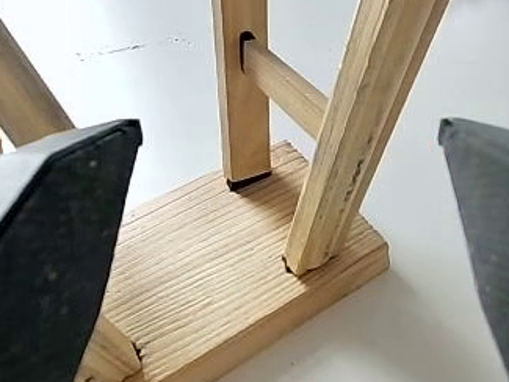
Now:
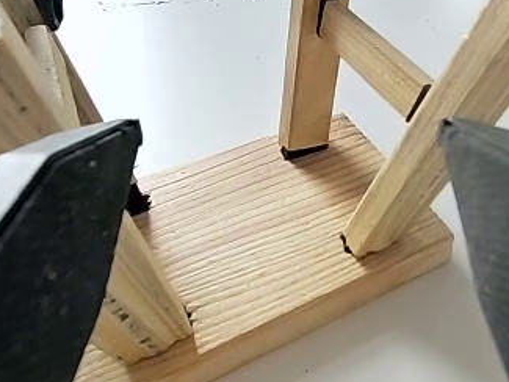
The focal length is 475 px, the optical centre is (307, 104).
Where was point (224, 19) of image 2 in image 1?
[194, 57]
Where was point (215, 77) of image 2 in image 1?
[189, 112]
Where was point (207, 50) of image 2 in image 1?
[180, 89]
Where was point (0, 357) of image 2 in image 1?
on the gripper
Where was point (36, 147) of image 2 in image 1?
on the gripper
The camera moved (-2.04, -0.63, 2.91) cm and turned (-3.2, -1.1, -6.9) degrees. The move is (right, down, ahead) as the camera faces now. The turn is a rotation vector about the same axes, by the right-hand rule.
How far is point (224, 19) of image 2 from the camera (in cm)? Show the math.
Same point in image 1: (194, 57)
Lens distortion: small
With the camera's turn undone = (194, 57) rotated by (3.2, 1.1, 6.9) degrees = (211, 18)
Disparity in x = 211 - 224 = -13 px
Pixels from centre = 211 - 307 = -96 px
Depth = (focal length * move right - pixels from centre * move ahead) / disparity = (475 * (-2.04) - (-96) * 2.91) / (-13) = (-969 - (-279.36)) / (-13) = -689.64 / (-13) = 53.0 cm
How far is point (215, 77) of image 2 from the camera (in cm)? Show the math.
Same point in image 1: (189, 112)
Lens distortion: small
With the camera's turn undone = (189, 112) rotated by (3.2, 1.1, 6.9) degrees = (200, 72)
Disparity in x = 200 - 215 = -15 px
Pixels from centre = 200 - 307 = -107 px
Depth = (focal length * move right - pixels from centre * move ahead) / disparity = (475 * (-2.04) - (-107) * 2.91) / (-15) = (-969 - (-311.37)) / (-15) = -657.63 / (-15) = 43.8 cm
